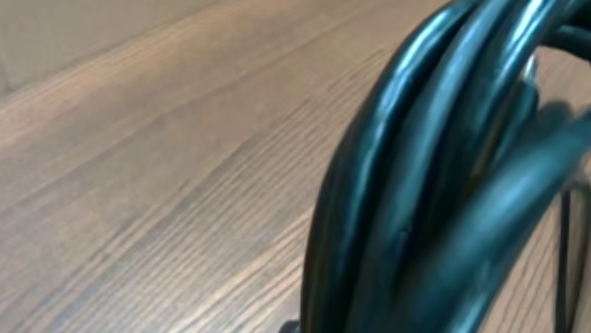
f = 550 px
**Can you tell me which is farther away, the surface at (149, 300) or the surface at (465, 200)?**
The surface at (149, 300).

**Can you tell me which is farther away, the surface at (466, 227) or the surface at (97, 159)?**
The surface at (97, 159).

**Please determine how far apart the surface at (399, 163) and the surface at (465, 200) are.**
0.4 inches.

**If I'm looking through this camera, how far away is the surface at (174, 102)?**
26.9 inches.

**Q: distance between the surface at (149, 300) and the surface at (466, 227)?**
18.1 inches.

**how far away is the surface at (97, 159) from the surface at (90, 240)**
4.3 inches.

